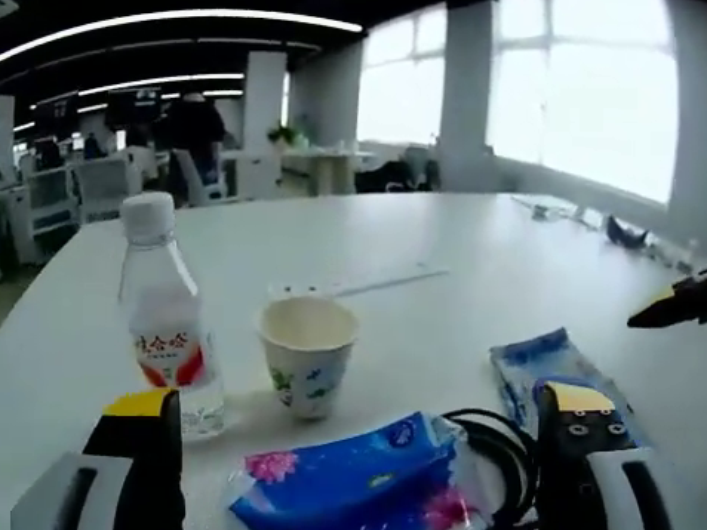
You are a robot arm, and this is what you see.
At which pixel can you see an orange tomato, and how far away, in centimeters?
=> No orange tomato visible.
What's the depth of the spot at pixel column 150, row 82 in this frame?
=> ~393.1 cm.
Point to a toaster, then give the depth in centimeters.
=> Not in this picture.
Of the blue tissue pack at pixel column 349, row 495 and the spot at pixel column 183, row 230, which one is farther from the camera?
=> The spot at pixel column 183, row 230.
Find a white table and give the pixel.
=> column 467, row 265
